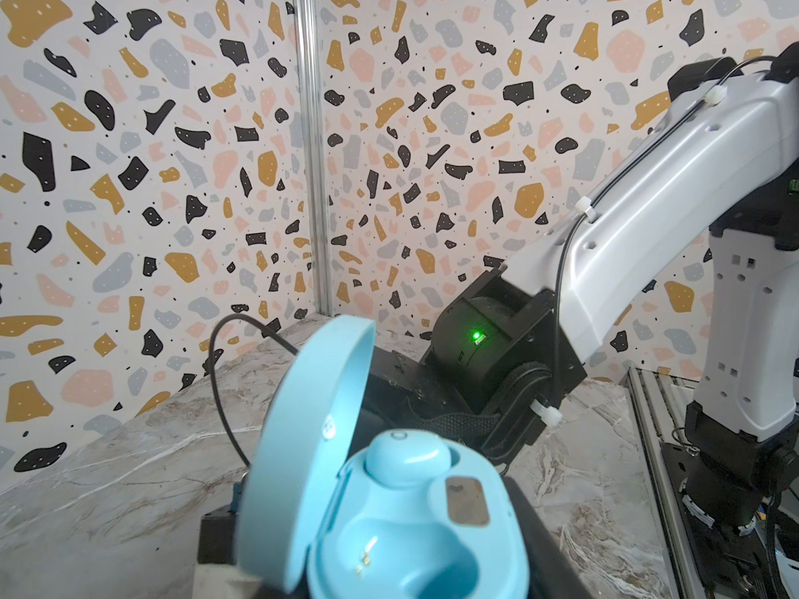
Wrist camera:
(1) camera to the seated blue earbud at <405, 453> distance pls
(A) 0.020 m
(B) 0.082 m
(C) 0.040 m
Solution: (B)
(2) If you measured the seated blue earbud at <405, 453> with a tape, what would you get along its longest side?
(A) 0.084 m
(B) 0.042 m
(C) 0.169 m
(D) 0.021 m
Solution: (D)
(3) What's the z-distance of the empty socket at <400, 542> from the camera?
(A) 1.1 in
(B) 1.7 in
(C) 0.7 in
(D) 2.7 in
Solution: (D)
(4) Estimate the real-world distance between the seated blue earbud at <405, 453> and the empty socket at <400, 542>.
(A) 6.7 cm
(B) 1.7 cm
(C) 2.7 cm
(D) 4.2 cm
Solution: (B)
